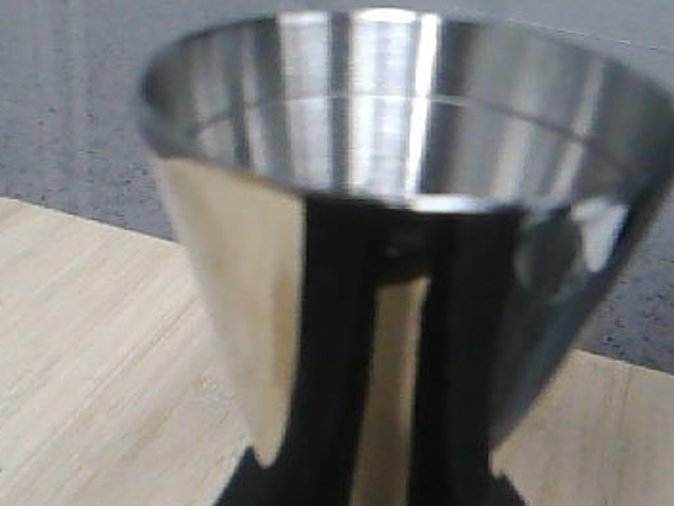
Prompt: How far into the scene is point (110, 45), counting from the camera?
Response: about 576 mm

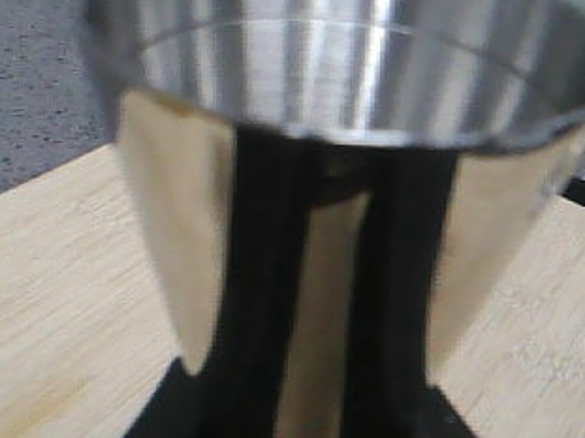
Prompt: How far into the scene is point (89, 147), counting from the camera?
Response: about 325 mm

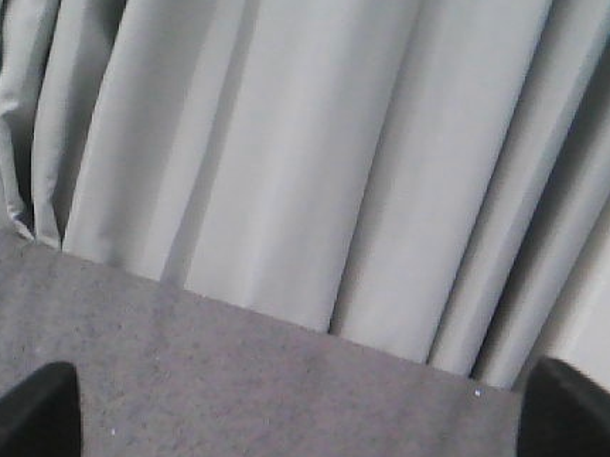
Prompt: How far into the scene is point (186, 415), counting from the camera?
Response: about 530 mm

